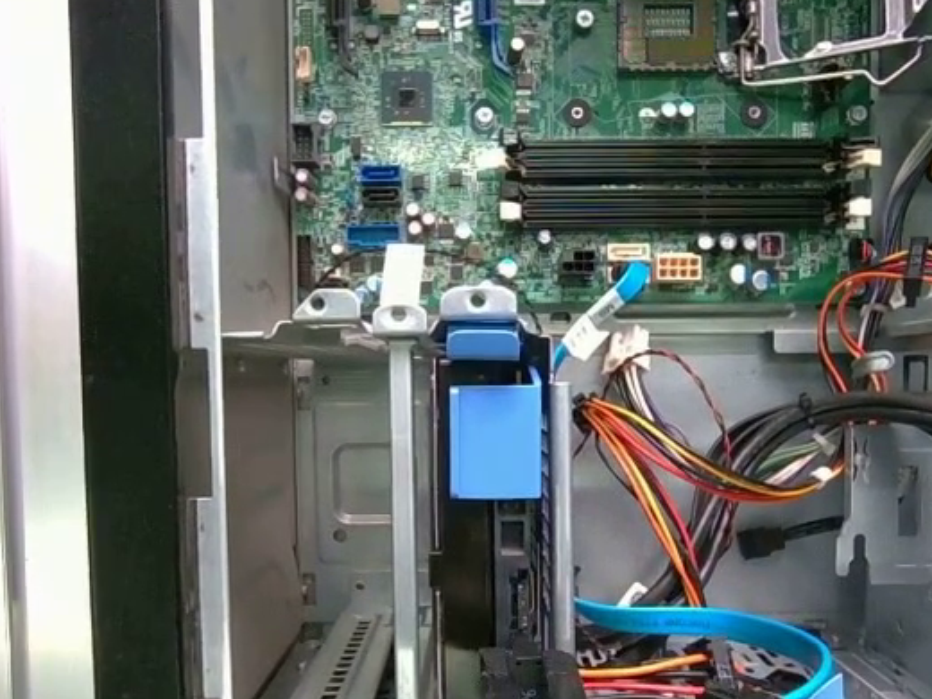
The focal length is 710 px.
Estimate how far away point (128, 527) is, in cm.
14.7
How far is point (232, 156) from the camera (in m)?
0.233
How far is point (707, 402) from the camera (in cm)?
31.4
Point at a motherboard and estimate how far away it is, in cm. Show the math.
Pixel: (549, 126)
Edge pixels: (293, 139), (864, 139)
Size in pixels = 864 - 293 = 571 px
True size ≈ 23.6 cm
Distance = focal length * true size / size in pixels = 710 * 23.6 / 571 = 29.3 cm
